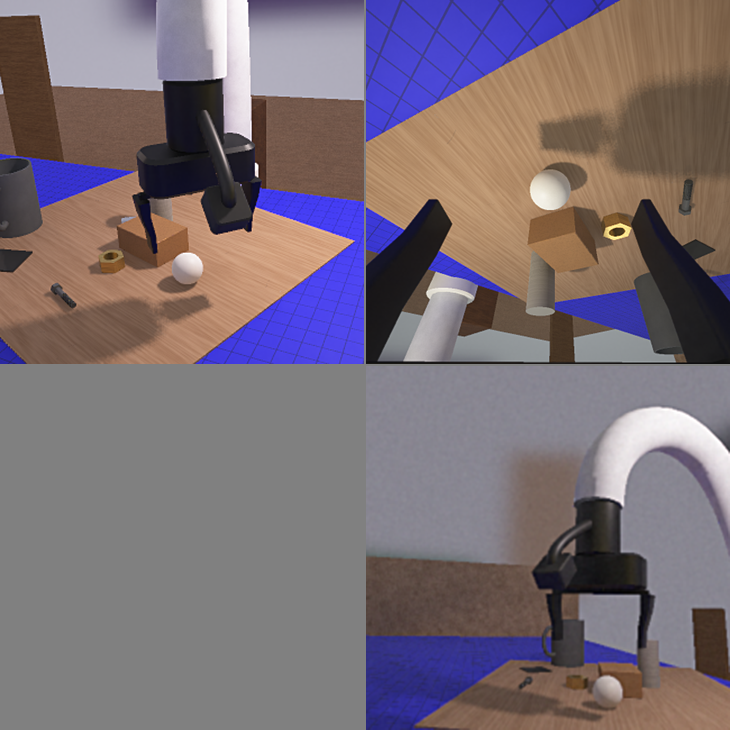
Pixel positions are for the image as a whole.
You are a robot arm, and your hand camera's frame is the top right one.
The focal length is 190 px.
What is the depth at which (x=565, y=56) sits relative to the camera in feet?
0.435

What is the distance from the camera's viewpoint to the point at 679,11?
11.4 cm

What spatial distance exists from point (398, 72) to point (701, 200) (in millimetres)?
322

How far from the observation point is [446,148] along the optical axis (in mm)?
187

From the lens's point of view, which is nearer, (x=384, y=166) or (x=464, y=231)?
(x=384, y=166)

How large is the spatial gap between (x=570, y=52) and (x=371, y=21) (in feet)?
0.424

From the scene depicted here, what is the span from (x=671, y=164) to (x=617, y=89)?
0.333 ft

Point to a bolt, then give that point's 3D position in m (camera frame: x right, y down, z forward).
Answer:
(685, 199), at (0.156, 0.019, 0.212)

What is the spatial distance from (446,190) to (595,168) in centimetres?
16.7

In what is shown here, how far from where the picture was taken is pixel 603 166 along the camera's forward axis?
7.71 inches

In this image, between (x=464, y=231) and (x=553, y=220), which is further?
(x=464, y=231)

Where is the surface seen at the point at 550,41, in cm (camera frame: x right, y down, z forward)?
(0.2, -9.4, 12.7)

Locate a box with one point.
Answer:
[563, 241]

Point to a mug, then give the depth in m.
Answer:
(657, 317), 0.313 m

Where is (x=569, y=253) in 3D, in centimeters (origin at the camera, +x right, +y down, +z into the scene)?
(2.8, 8.8, 24.0)

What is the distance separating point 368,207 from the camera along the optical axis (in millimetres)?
249

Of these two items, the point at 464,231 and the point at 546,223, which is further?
the point at 464,231

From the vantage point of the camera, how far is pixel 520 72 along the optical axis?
141 mm

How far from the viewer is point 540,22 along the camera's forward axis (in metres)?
0.123

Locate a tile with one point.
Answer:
[697,249]

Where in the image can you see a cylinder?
[540,288]

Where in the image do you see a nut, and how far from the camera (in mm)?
[615, 222], 235 mm

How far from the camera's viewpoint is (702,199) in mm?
224
